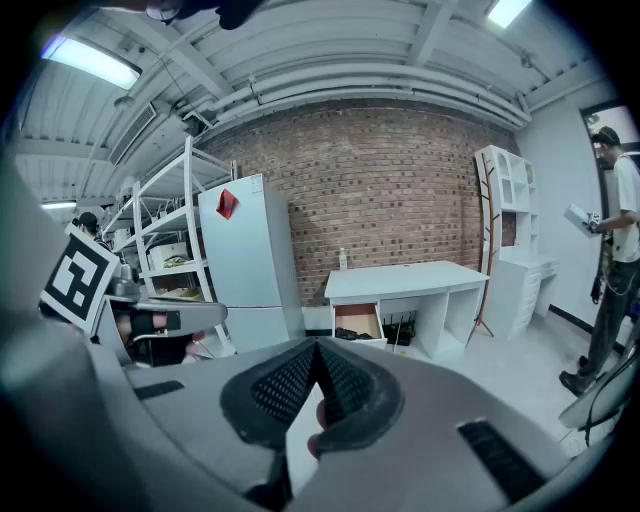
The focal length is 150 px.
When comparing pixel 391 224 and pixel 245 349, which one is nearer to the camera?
pixel 245 349

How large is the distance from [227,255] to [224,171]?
0.909 m

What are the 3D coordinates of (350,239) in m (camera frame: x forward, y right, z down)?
(1.385, 0.292, -0.217)

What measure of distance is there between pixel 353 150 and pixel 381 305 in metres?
1.495

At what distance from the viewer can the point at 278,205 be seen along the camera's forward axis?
1.065m

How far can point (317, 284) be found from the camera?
150.6 cm

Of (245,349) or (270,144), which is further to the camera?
(270,144)

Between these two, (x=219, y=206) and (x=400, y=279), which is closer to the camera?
(x=219, y=206)

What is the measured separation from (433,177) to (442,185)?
0.416 ft

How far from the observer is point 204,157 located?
39.71 inches

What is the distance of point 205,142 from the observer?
4.223 ft

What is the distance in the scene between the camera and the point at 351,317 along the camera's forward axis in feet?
3.318

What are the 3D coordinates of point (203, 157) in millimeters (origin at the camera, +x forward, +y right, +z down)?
(1010, -1048, -957)

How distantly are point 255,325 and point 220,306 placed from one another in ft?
3.151

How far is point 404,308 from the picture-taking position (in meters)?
1.340

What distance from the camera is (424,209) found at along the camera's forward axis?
124.9 centimetres

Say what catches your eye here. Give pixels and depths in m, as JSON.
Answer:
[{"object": "brick wall", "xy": [400, 190], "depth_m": 1.242}, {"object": "white desk", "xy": [404, 282], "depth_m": 0.952}]

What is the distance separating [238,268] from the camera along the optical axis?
2.950ft
